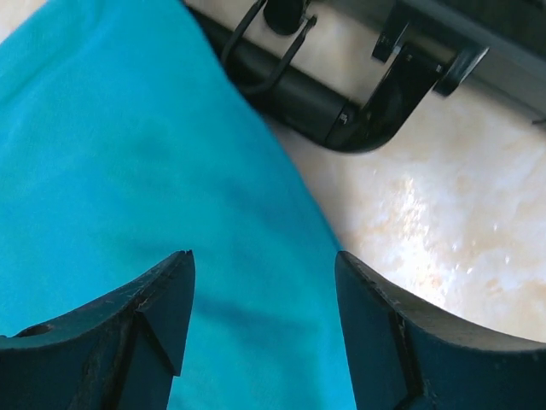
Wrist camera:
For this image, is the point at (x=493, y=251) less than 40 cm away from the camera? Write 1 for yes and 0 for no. 1
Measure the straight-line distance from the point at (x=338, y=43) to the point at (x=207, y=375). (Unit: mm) Roughly 190 mm in a straight line.
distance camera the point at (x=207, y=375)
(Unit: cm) The camera is 20.6 cm from the point at (x=207, y=375).
